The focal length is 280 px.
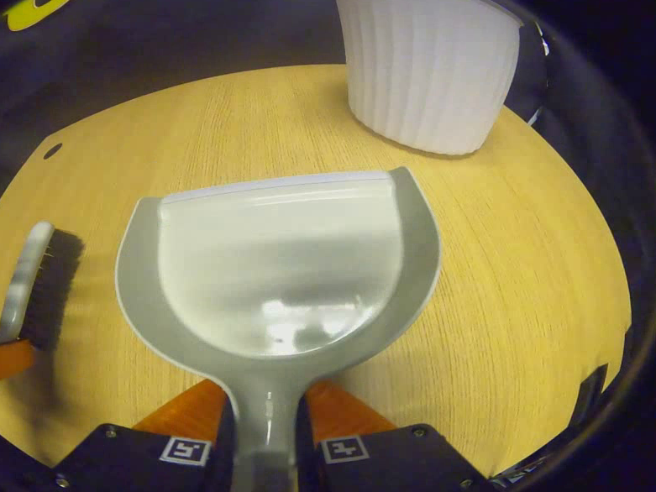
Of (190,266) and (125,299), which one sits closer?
(125,299)

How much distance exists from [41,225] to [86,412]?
8.33 inches

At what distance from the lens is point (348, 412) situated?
94 millimetres

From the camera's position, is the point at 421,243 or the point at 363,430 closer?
the point at 363,430

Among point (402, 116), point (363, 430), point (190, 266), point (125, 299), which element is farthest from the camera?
point (402, 116)

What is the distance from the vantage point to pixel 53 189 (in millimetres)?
242

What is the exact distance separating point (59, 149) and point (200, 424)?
0.628 metres

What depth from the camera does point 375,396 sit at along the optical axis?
151 mm

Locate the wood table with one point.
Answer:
(524, 284)

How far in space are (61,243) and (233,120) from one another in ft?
0.940

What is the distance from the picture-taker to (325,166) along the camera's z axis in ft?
0.857

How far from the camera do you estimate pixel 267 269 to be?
163 millimetres

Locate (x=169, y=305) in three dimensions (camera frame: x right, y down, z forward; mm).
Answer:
(-99, 43, 145)

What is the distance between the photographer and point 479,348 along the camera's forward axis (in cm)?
17.0

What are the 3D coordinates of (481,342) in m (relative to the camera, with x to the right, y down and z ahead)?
(0.125, 0.080, 0.173)

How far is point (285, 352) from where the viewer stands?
14.4 centimetres

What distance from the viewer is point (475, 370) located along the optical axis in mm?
161

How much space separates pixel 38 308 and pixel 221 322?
232 mm
